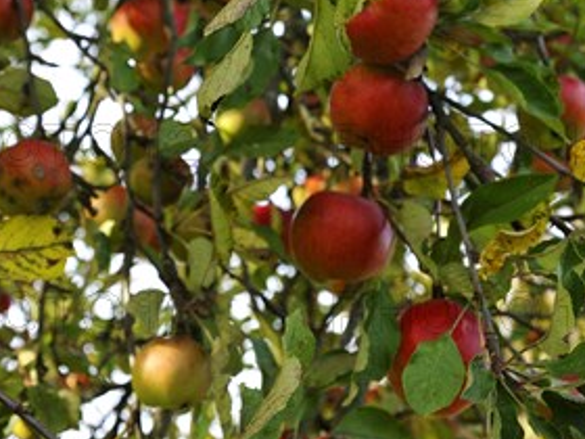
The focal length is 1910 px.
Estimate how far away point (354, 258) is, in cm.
132.2
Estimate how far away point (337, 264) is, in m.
1.324
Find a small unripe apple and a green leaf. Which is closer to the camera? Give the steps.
Small unripe apple: at (170, 373), depth ≈ 130.6 cm
Green leaf: at (433, 375), depth ≈ 107.2 cm
Depths: 107.2 < 130.6
Answer: green leaf
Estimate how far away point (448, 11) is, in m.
1.295
